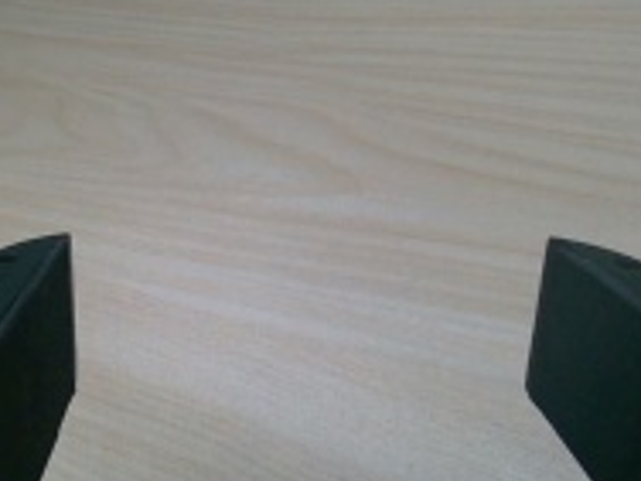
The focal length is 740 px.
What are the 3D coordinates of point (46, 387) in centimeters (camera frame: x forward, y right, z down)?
(8.4, -3.2, 1.7)

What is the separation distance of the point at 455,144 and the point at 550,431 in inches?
3.42

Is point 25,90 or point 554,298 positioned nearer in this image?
point 554,298

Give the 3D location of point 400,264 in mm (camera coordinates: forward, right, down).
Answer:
(181, 18, 6)

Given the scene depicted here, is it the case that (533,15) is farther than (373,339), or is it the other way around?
(533,15)

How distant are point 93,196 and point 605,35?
160 millimetres

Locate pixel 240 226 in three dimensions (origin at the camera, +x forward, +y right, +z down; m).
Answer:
(0.197, -0.022, -0.004)

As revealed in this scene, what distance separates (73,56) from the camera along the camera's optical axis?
0.900ft

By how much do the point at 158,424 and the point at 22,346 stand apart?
0.09 m

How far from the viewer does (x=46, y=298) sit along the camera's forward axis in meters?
0.08

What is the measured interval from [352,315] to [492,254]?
36 mm

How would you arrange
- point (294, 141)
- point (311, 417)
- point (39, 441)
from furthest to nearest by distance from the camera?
point (294, 141), point (311, 417), point (39, 441)

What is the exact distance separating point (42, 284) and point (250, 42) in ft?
0.63

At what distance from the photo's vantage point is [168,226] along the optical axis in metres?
0.20

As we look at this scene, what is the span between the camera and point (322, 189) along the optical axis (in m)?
0.20

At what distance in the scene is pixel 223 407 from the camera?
6.26 inches

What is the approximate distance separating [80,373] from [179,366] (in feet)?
0.08

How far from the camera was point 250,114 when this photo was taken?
9.07 inches

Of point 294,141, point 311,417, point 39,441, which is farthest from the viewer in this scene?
point 294,141

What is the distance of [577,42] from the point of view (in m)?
0.23

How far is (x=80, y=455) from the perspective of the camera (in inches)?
6.12

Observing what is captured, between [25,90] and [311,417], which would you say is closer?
[311,417]

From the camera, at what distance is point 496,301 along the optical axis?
0.17 metres
